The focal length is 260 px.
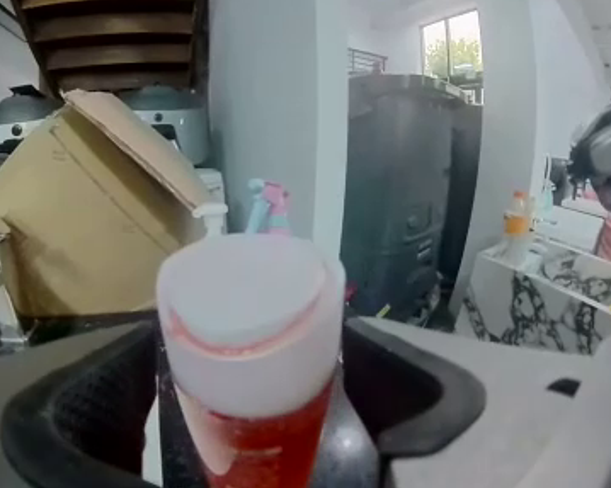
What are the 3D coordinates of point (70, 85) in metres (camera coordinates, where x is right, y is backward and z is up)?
(-1.917, -1.313, 1.274)

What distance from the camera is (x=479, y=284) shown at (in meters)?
0.792

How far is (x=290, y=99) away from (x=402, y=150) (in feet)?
1.370

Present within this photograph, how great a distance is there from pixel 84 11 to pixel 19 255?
1.941m

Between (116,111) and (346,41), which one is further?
(346,41)

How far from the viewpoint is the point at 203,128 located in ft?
3.988

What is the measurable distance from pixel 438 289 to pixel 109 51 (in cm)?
275.5

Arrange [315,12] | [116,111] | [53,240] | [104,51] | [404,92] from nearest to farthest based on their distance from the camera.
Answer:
[53,240] < [116,111] < [315,12] < [404,92] < [104,51]

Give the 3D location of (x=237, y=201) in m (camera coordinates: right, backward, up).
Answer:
(-0.385, -1.411, 0.240)

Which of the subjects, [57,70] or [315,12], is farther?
[57,70]

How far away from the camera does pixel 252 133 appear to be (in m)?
1.026

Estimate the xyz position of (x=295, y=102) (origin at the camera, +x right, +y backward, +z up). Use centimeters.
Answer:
(-1.8, -66.7, 40.2)

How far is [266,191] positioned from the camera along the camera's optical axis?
1.015ft

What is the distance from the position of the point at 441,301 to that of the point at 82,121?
165.8 centimetres

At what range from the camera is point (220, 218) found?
318 mm

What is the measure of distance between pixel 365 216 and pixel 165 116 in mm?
1021

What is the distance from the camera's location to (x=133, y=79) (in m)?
1.555

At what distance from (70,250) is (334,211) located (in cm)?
61.0

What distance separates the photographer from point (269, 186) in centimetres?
31.6

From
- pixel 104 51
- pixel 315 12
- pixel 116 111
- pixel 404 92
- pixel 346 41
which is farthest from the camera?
pixel 104 51

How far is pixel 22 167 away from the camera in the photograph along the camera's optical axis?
18.2 cm

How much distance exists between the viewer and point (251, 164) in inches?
43.72

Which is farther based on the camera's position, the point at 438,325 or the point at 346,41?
the point at 438,325
